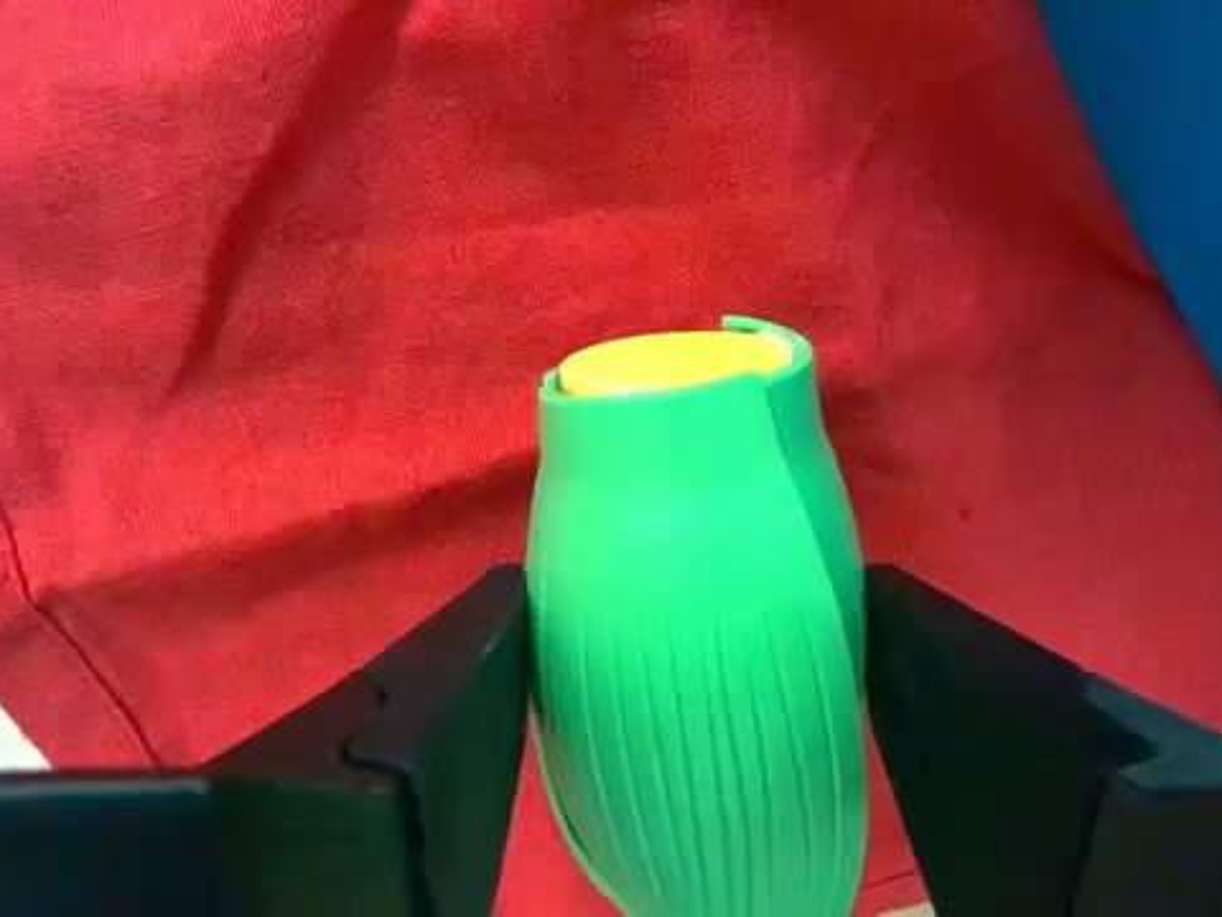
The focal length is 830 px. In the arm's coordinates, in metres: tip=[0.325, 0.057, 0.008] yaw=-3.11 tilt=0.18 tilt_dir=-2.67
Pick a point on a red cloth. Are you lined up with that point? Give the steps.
Red cloth: at (197, 304)
Going straight down, the gripper lands at: (709, 609)
Offset right in the image ≈ -0.065 m
Offset up in the image ≈ 0.040 m
Image right, in the arm's axes = (cos(yaw), sin(yaw)) = (cos(-3.11), sin(-3.11)) = (-1.000, -0.032)
Image up, in the arm's axes = (-sin(yaw), cos(yaw)) = (0.032, -1.000)
Move = offset right × image right + offset up × image up = -0.065 × (-1.000, -0.032) + 0.040 × (0.032, -1.000) = (0.066, -0.038) m
Target = tip + move = (0.325, 0.057) + (0.066, -0.038) = (0.391, 0.019) m
Length of the move = √(0.066² + (-0.038)²) = 0.076 m
Lined up (within 0.02 m)? 0.076 ≥ 0.02, so no
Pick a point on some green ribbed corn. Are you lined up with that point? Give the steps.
Green ribbed corn: at (691, 666)
Going straight down, the gripper lands at: (709, 609)
Offset right in the image ≈ -0.006 m
Offset up in the image ≈ 0.003 m
Image right, in the arm's axes = (cos(yaw), sin(yaw)) = (cos(-3.11), sin(-3.11)) = (-1.000, -0.032)
Image up, in the arm's axes = (-sin(yaw), cos(yaw)) = (0.032, -1.000)
Move = offset right × image right + offset up × image up = -0.006 × (-1.000, -0.032) + 0.003 × (0.032, -1.000) = (0.006, -0.003) m
Target = tip + move = (0.325, 0.057) + (0.006, -0.003) = (0.331, 0.054) m
Length of the move = √(0.006² + (-0.003)²) = 0.007 m
Lined up (within 0.02 m)? 0.007 < 0.02, so yes
